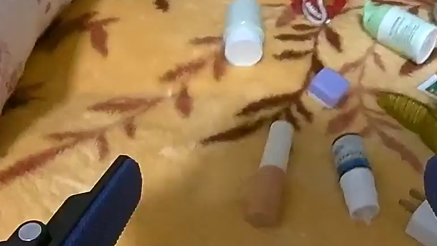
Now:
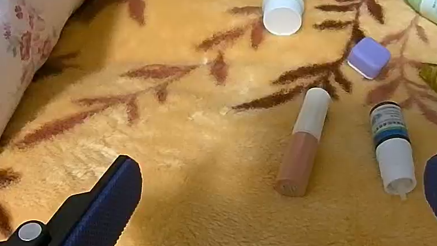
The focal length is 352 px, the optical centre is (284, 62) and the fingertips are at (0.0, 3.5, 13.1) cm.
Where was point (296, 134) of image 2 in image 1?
[263, 167]
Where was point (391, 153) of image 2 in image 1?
[354, 182]
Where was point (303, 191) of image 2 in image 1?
[274, 223]
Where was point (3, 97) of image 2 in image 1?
out of view
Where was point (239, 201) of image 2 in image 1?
[214, 234]
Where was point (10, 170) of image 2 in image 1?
out of view
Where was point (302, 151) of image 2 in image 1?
[270, 184]
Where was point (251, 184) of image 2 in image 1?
[223, 217]
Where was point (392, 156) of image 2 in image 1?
[355, 185]
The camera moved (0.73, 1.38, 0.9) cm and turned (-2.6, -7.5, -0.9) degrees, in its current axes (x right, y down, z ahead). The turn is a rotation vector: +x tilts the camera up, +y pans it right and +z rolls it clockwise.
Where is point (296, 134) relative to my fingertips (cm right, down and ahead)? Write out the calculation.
In image 1: (263, 167)
Lens distortion: too large to triangulate
Depth by eye ≈ 21.0 cm
Right of the camera = (x - centre x) × depth / focal length = (296 - 284) × 21.0 / 352 = 0.7 cm
Down from the camera = (y - centre y) × depth / focal length = (134 - 62) × 21.0 / 352 = 4.3 cm
From the fingertips = (right, down, depth) - fingertips = (0.7, 4.3, 21.0) - (0.0, 3.5, 13.1) = (0.7, 0.8, 7.9) cm
Between the fingers? no
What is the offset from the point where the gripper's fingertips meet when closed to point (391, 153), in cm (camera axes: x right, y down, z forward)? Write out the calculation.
In image 1: (354, 182)
Lens distortion: too large to triangulate
Depth by eye ≈ 19.4 cm
Right of the camera ≈ 6.2 cm
Down from the camera ≈ 5.3 cm
From the fingertips = (right, down, depth) - fingertips = (6.2, 5.3, 19.4) - (0.0, 3.5, 13.1) = (6.2, 1.8, 6.3) cm
Between the fingers? no
